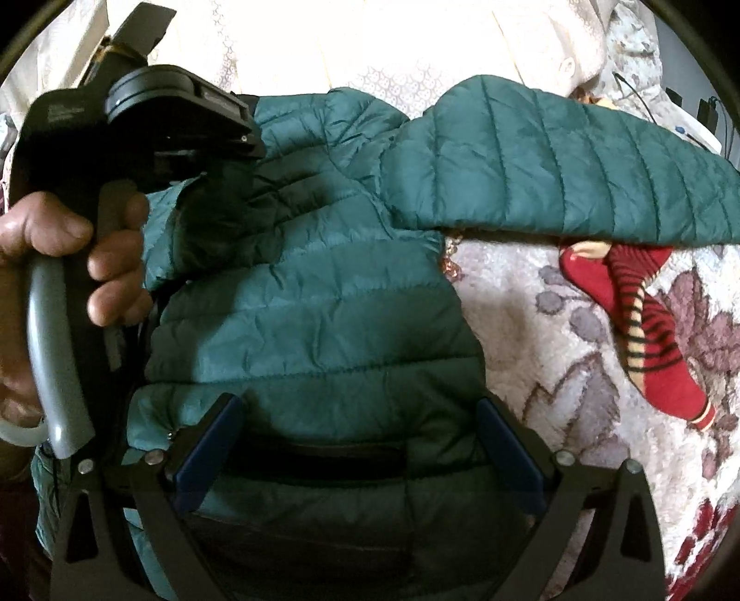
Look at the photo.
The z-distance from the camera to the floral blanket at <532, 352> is 5.2 in.
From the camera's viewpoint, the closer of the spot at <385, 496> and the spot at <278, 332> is the spot at <385, 496>.
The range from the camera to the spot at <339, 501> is 3.2 in.
